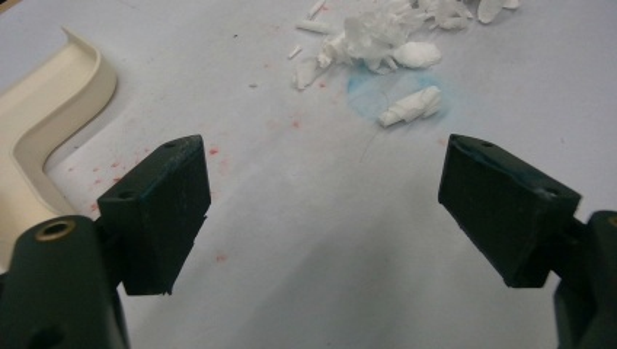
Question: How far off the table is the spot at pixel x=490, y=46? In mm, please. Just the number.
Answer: 0

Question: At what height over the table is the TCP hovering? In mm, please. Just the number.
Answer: 34

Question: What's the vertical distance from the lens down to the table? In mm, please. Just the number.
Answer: 123

